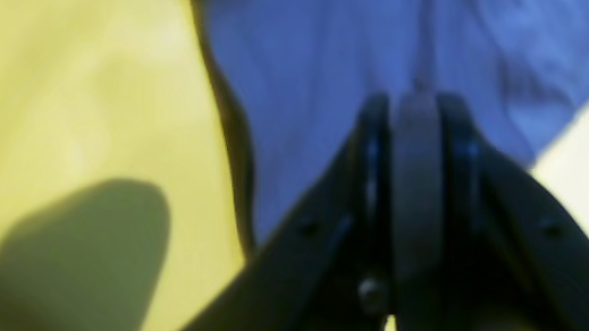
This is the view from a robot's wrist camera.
Q: The spot at x=505, y=82 further away than the spot at x=149, y=164?
A: yes
Q: Please give distance of the spot at x=50, y=288 from the spot at x=505, y=82. [inches]
A: around 8.8 in
Q: Between the spot at x=87, y=290 and the spot at x=562, y=53, which is nearer the lens?
A: the spot at x=87, y=290
